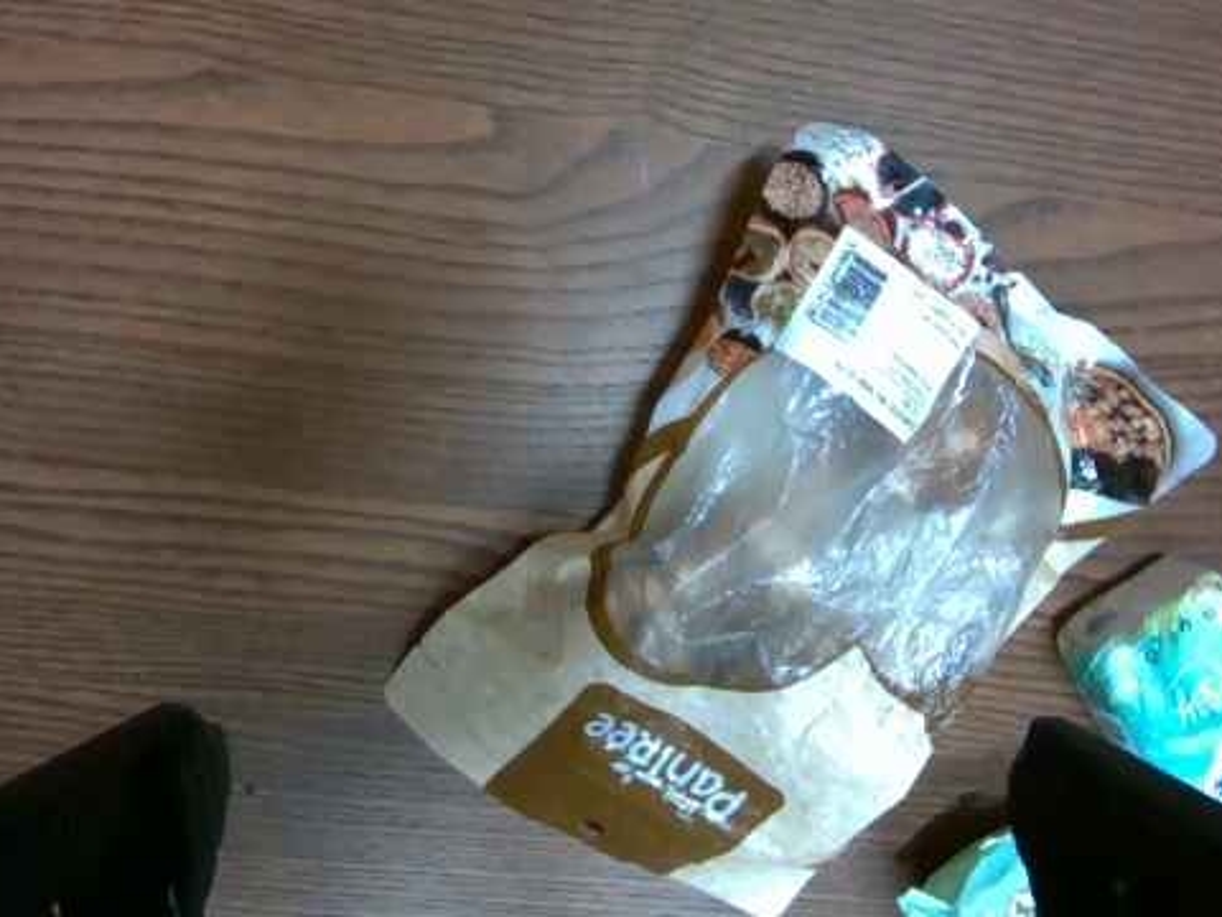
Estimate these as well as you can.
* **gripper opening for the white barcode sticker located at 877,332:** 46 mm.
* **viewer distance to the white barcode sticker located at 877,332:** 221 mm.
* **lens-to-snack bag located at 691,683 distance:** 224 mm.
